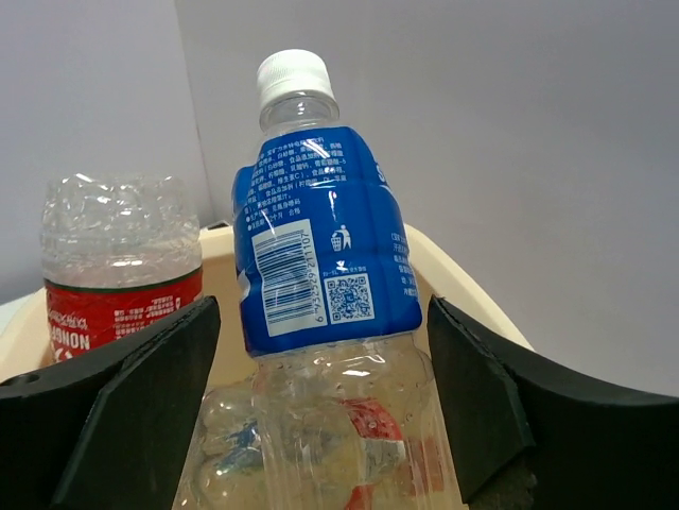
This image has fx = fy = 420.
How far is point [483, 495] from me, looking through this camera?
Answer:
92 millimetres
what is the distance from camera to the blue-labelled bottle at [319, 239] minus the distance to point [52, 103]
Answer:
-430 millimetres
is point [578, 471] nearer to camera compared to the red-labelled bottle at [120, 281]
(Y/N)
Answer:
Y
